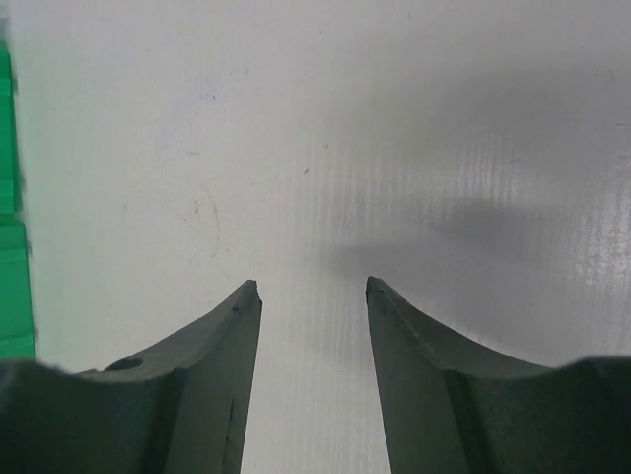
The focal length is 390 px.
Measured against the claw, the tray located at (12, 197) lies left.
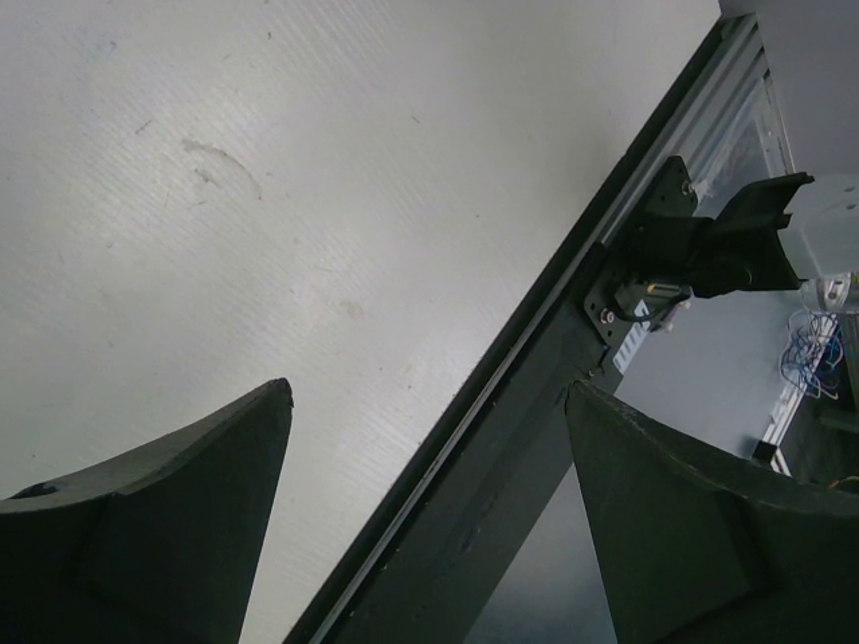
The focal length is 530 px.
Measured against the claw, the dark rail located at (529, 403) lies right.
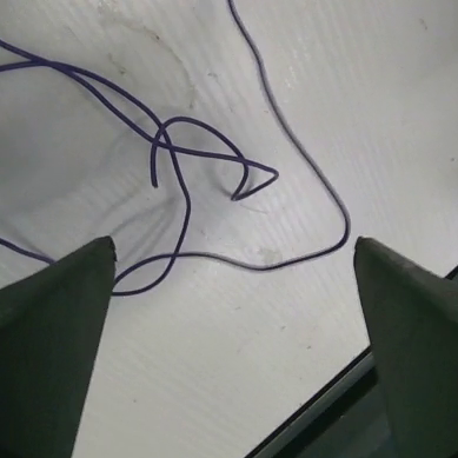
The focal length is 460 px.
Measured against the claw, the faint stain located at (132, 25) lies left.
